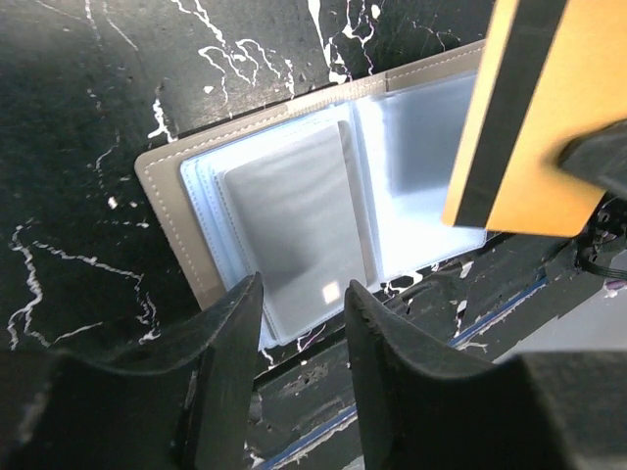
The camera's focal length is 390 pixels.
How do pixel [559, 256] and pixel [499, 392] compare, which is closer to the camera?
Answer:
Pixel [499, 392]
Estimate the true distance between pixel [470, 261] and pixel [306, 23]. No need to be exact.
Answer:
18 centimetres
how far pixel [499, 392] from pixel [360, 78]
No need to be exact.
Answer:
14 centimetres
